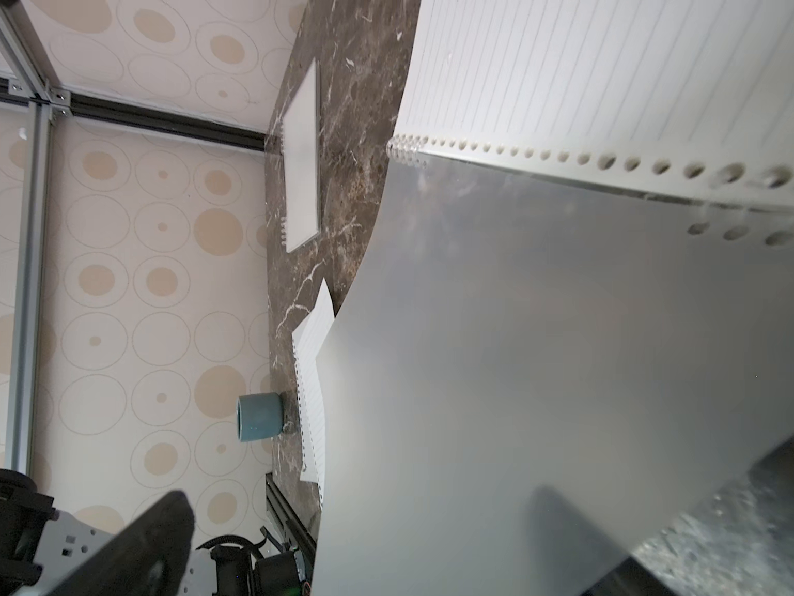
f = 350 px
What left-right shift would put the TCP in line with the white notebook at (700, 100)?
10.7 centimetres to the right.

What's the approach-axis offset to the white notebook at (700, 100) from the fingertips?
6.5 centimetres.

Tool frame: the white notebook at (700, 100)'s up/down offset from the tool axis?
9.4 centimetres up.

